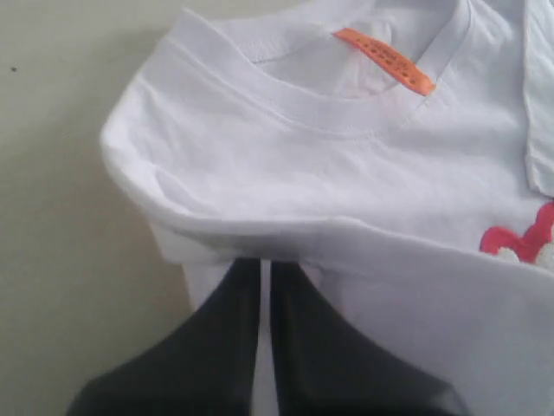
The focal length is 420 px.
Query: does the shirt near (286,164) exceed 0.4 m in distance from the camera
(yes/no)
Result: No
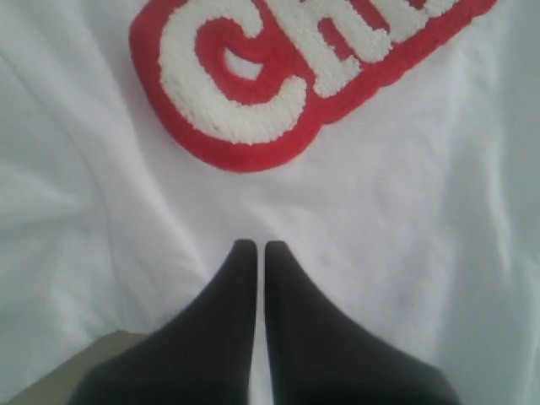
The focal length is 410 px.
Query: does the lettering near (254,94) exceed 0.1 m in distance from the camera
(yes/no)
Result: Yes
